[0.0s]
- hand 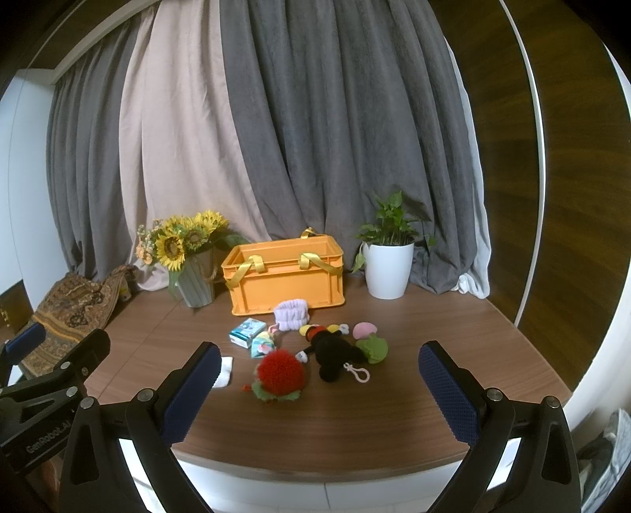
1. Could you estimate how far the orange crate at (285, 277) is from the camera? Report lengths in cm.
Roughly 57.0 centimeters
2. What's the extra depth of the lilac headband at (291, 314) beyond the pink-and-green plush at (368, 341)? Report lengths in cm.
Roughly 9.6 centimeters
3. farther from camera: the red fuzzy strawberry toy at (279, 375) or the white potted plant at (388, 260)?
The white potted plant
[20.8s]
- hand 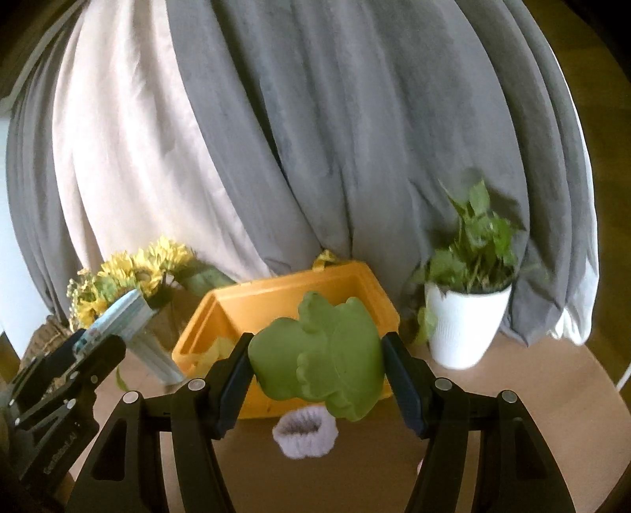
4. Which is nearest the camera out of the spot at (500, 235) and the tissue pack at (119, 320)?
The tissue pack at (119, 320)
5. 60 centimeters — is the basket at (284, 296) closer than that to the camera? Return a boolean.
True
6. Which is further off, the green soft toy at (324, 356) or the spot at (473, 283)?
The spot at (473, 283)
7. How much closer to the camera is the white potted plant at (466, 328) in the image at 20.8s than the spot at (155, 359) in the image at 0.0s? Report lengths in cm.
15.3 centimeters
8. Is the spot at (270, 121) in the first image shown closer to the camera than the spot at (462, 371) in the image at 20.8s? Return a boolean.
False
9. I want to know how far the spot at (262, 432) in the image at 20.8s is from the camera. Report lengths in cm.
Roughly 29.1 centimeters
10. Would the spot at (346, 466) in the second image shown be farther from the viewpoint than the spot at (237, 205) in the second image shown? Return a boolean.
False
